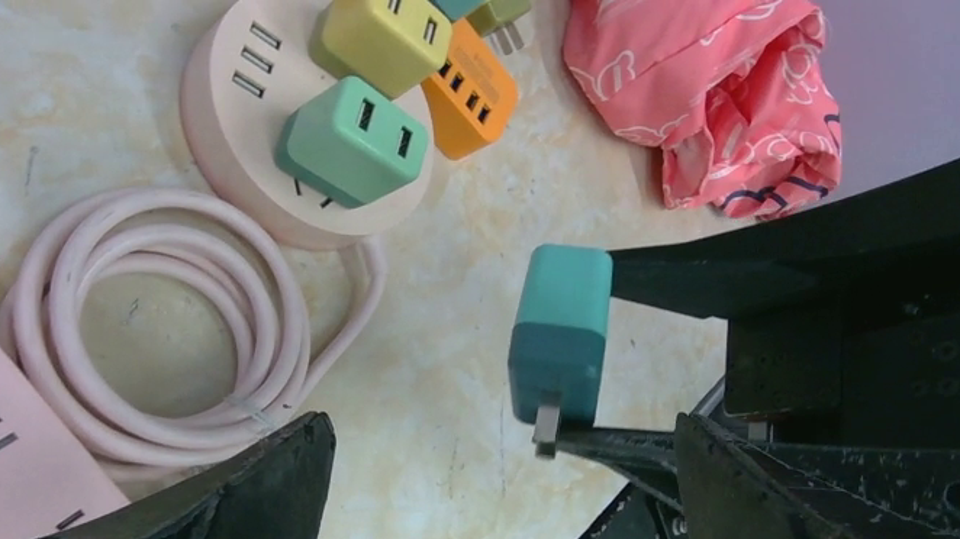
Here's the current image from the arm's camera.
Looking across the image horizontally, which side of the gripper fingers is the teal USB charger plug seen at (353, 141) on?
left

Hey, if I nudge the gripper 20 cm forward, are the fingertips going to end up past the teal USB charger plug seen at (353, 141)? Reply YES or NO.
YES.

